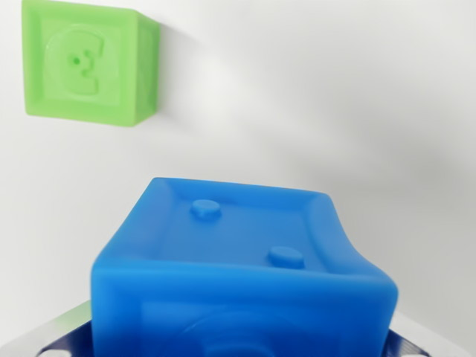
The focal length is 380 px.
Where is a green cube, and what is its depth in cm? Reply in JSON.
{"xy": [91, 56], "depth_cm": 18.4}
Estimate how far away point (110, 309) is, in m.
0.07
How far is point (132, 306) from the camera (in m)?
0.07
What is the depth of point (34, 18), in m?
0.18
